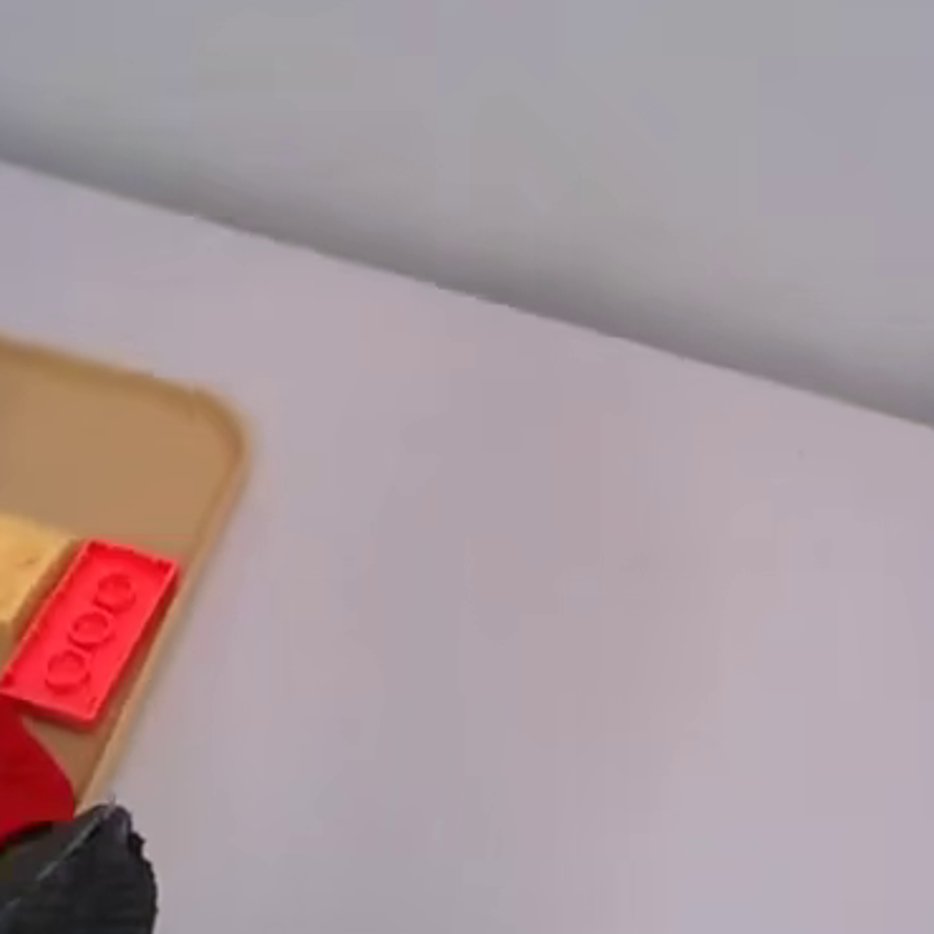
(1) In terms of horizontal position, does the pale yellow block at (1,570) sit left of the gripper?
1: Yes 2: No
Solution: 1
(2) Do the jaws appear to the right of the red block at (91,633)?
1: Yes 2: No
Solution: 1
